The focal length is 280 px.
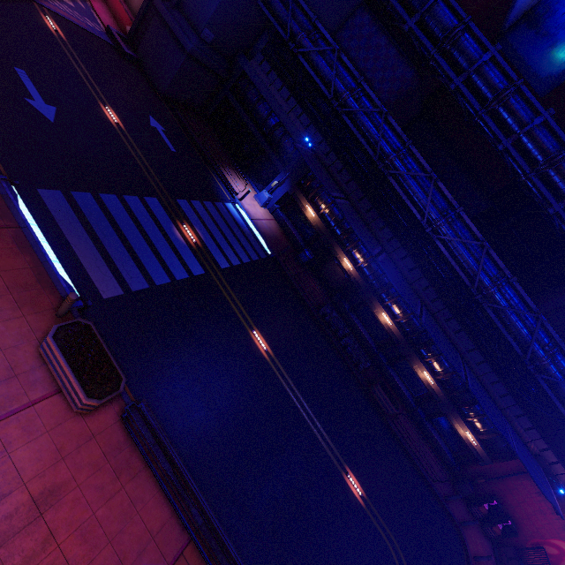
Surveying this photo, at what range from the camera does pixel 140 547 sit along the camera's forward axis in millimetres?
6547

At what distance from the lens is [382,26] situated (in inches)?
798

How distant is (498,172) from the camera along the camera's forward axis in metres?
25.9

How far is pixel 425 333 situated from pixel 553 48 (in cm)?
2568

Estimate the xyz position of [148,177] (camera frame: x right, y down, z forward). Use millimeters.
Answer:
(-6876, -5378, 14523)

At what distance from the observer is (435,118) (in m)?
27.0

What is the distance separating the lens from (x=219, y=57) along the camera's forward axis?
21.0 m

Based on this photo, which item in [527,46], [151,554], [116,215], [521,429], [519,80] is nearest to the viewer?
[151,554]

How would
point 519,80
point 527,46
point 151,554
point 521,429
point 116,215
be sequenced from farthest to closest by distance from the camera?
1. point 527,46
2. point 521,429
3. point 519,80
4. point 116,215
5. point 151,554

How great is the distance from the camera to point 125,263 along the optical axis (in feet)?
35.1

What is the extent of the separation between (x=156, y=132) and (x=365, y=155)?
13.8m

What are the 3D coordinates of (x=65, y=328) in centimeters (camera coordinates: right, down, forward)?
(-550, 118, 717)

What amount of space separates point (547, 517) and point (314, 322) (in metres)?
20.5

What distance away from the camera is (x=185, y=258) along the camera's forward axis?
13.3 metres

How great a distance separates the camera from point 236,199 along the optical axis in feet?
65.8

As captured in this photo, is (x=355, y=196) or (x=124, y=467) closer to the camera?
(x=124, y=467)

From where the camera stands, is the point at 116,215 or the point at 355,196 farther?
the point at 355,196

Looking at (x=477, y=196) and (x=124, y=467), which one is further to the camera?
(x=477, y=196)

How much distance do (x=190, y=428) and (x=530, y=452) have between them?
2177 cm

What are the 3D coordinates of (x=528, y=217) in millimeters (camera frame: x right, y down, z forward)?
(29155, -7695, 33500)

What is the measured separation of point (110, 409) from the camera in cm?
761

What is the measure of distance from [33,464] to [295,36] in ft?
80.3

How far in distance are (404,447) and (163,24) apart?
3277 cm
